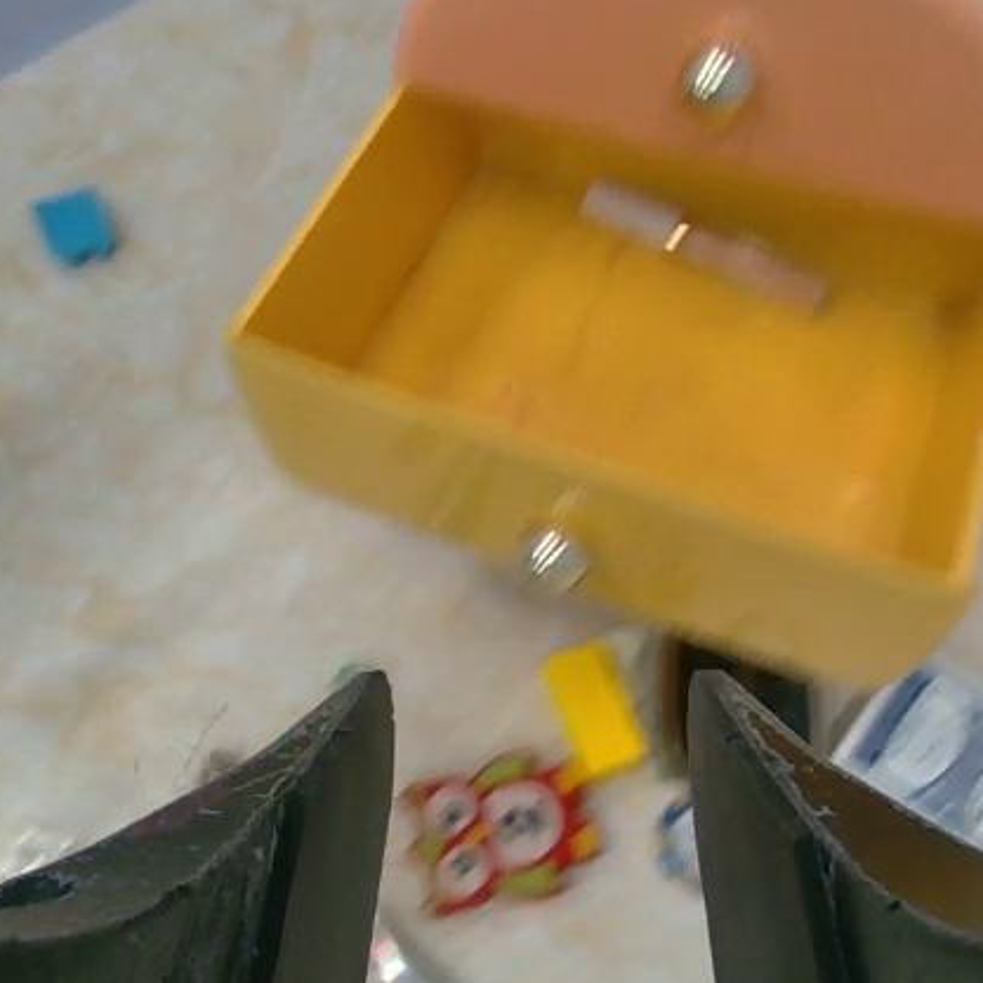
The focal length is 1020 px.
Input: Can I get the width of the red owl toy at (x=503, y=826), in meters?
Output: Approx. 0.064m.
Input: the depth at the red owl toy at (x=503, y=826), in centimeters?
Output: Approx. 38.3cm.
